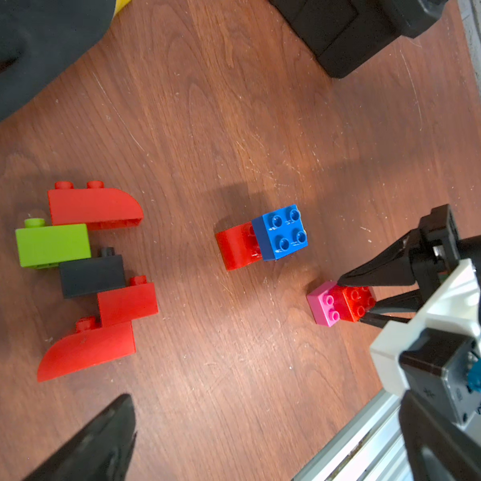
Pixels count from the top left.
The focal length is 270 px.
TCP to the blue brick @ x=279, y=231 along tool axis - 11.7 centimetres
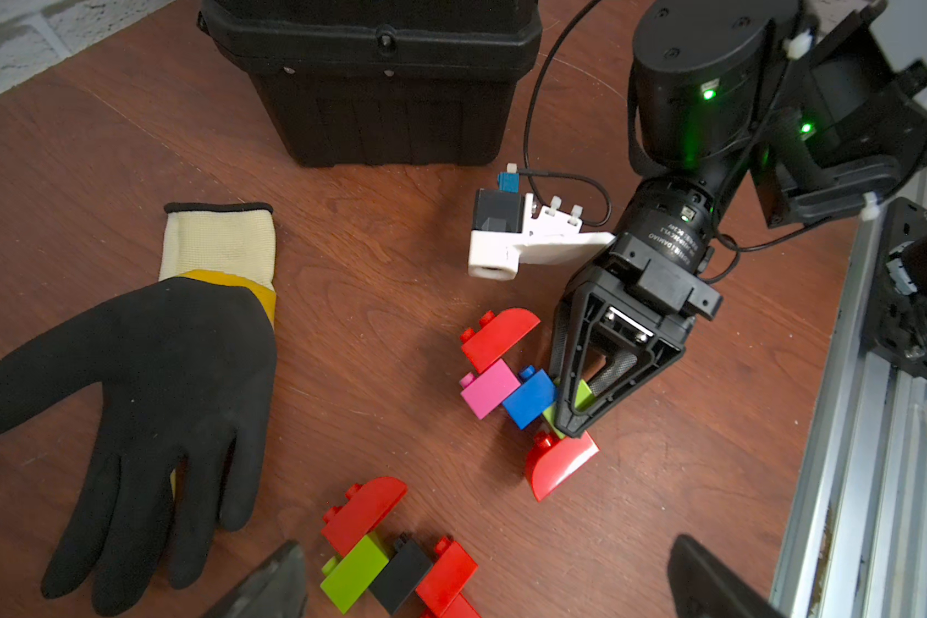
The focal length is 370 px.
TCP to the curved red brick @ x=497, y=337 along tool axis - 14.0 centimetres
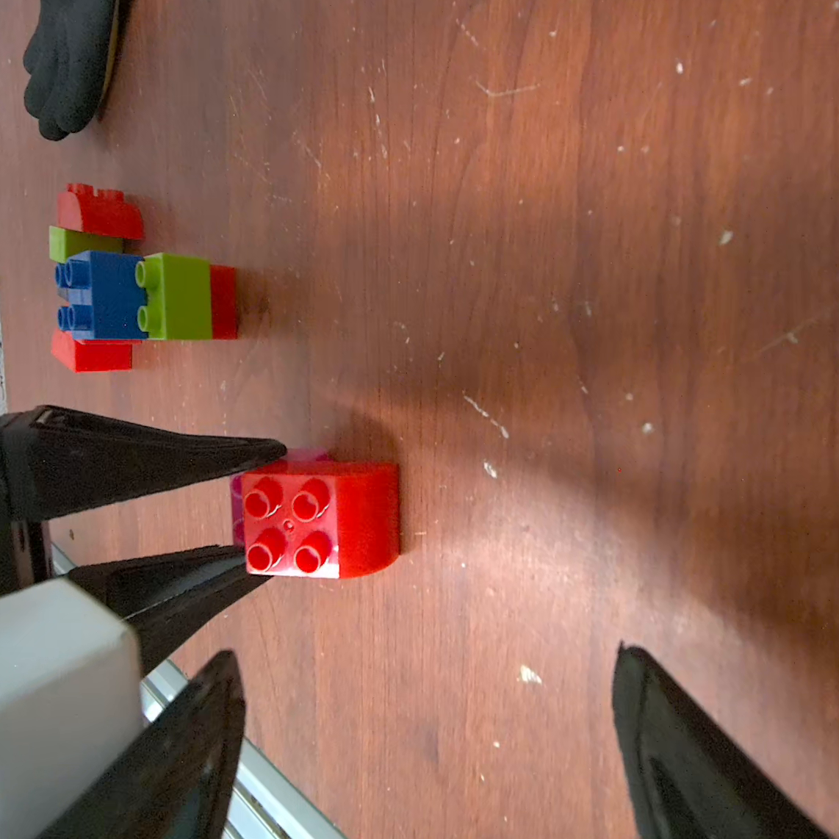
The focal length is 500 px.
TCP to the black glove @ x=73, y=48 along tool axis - 26.6 centimetres
